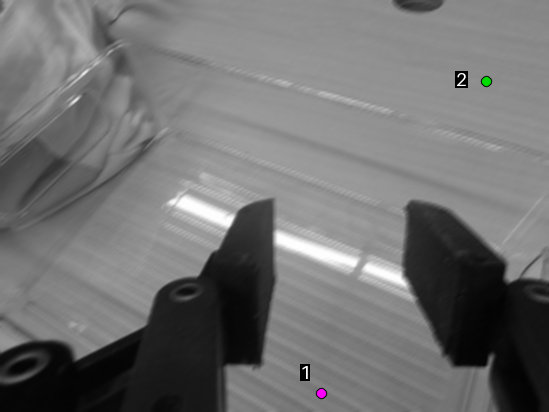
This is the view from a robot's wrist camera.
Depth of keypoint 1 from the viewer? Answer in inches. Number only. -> 7.1
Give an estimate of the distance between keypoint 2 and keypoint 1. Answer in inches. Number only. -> 10.3
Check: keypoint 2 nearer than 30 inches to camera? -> Yes.
